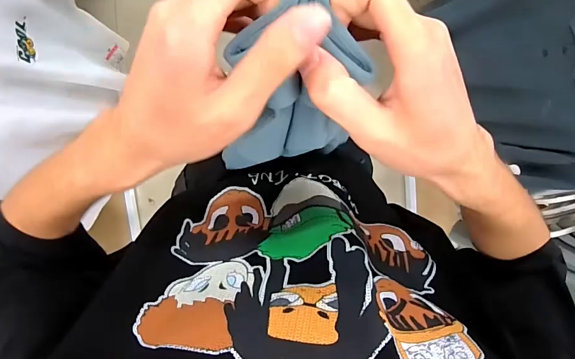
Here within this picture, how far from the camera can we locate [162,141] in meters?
0.193

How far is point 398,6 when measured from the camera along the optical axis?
16.5 centimetres

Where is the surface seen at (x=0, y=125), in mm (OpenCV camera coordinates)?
(-389, -67, 428)

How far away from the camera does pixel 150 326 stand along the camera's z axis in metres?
0.270

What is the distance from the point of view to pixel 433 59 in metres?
0.168

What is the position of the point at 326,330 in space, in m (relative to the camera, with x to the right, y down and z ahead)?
(0.027, 0.099, 0.244)

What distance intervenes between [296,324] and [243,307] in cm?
4.5

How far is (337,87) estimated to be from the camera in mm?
177

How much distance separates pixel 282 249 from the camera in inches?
13.30

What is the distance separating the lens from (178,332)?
25.6cm

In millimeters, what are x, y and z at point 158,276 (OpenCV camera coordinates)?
(-110, 86, 323)

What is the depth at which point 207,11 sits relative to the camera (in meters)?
0.159

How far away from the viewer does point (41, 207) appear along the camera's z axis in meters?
0.249
